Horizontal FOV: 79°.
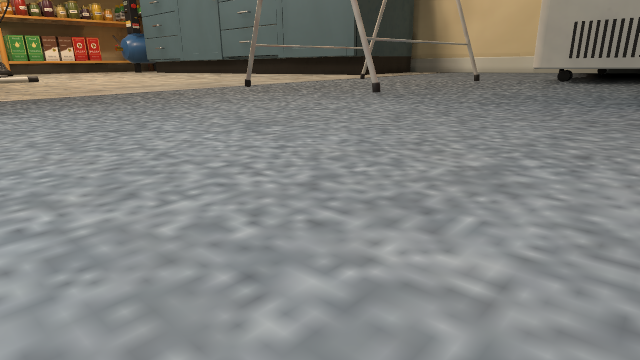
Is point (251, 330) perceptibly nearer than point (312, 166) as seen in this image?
Yes

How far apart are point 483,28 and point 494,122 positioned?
2011 mm

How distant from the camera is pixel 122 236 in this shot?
0.536 feet

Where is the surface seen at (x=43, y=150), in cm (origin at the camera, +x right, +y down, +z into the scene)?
(-23.6, -2.5, 33.4)

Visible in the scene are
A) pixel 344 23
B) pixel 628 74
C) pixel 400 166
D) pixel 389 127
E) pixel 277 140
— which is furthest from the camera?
pixel 344 23

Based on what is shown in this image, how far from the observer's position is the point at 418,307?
0.372 feet

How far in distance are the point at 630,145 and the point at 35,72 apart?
4.830 metres

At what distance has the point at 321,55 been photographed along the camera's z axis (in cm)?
221.0

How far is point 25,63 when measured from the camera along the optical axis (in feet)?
11.483

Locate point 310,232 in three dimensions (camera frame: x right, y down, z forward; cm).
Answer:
(-0.4, 2.2, 16.5)

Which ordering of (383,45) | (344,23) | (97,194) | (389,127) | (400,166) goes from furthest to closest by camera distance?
1. (383,45)
2. (344,23)
3. (389,127)
4. (400,166)
5. (97,194)

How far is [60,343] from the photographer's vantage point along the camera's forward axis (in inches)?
3.97

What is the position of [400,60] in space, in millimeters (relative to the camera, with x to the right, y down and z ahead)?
(493, -732, 2397)

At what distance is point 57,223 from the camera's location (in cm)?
17.8

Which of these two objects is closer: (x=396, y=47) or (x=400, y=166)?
(x=400, y=166)

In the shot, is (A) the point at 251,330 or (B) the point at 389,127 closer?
(A) the point at 251,330

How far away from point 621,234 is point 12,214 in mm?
273

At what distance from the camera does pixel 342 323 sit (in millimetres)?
107

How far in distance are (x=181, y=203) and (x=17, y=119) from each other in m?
0.488

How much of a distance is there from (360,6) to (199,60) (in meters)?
1.590

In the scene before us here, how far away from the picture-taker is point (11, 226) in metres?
0.175

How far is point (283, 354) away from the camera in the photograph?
96 mm

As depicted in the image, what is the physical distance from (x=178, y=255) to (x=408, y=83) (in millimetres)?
1220
